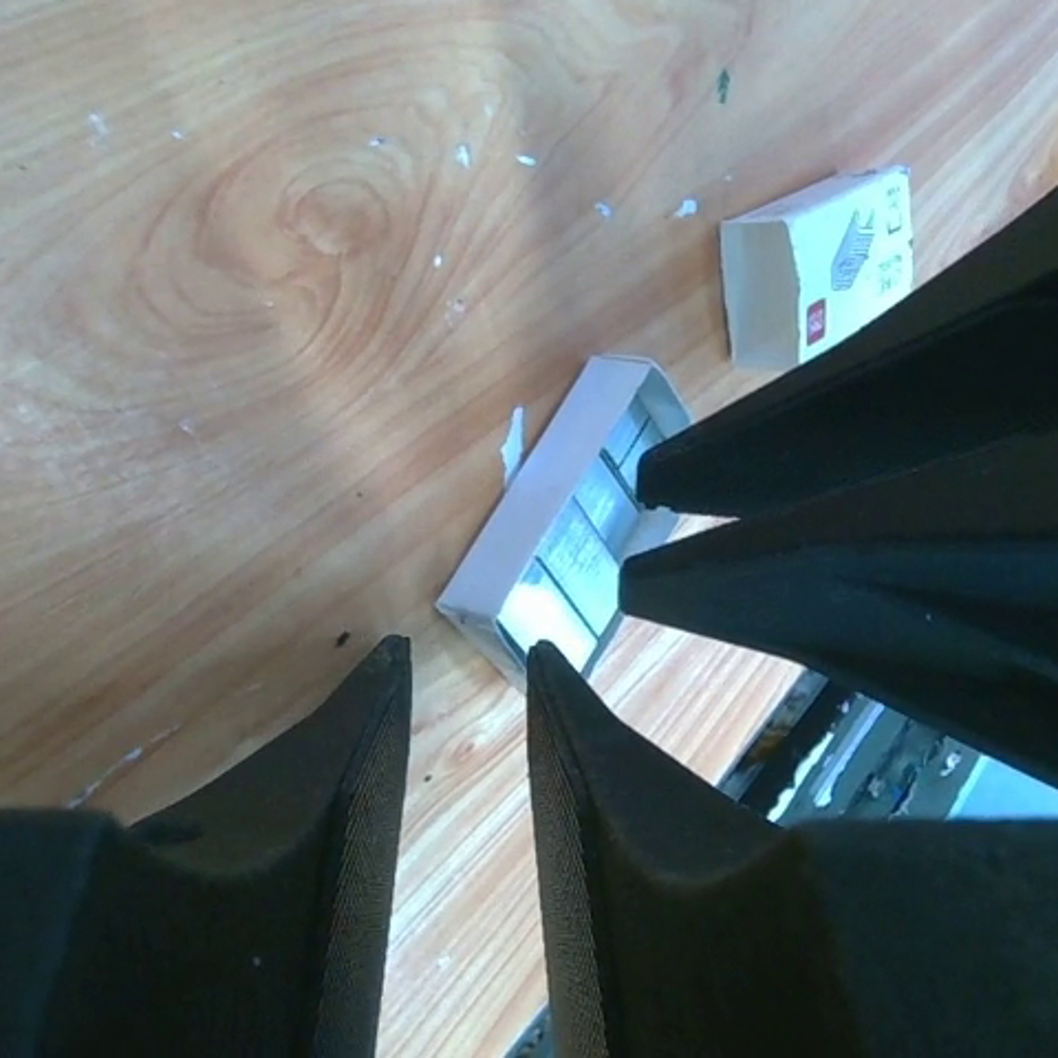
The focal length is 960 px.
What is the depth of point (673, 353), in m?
0.191
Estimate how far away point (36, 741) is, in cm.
11.4
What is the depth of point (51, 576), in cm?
11.1
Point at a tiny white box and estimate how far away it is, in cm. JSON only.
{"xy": [532, 589], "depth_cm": 15.4}
